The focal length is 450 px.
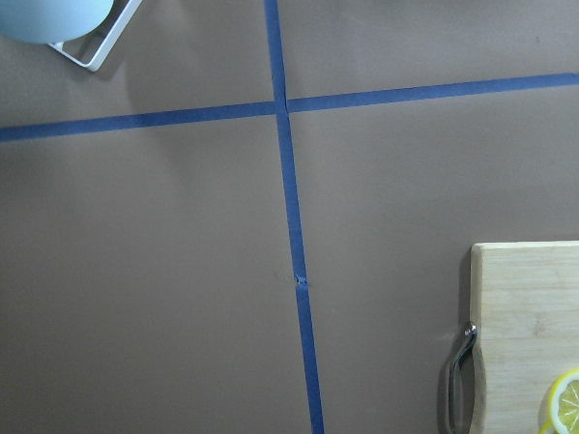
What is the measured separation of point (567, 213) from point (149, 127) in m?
0.338

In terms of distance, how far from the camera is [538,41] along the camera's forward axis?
0.353 meters

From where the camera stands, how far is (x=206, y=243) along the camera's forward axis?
0.345 meters

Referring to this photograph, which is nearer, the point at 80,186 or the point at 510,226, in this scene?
the point at 80,186

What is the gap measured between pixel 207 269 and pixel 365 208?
0.132m

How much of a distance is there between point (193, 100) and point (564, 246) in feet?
1.009

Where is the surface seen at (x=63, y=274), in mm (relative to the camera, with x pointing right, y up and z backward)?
(-170, -43, -340)

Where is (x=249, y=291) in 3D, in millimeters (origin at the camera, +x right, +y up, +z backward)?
(-31, -58, -350)

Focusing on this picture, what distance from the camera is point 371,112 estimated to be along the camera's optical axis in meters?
0.348

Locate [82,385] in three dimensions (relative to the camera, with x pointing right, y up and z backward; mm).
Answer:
(-158, -129, -346)

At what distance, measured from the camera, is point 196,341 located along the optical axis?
349mm

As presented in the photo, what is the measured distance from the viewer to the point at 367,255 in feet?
1.162

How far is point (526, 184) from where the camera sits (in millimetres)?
359

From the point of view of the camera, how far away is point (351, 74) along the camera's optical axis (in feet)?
1.132

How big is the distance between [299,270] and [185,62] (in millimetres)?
179

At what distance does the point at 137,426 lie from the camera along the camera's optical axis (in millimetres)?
350

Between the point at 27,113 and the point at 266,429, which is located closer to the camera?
the point at 27,113

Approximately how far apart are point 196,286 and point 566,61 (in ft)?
1.125

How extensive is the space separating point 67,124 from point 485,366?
0.368 meters

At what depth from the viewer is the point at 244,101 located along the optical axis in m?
0.341
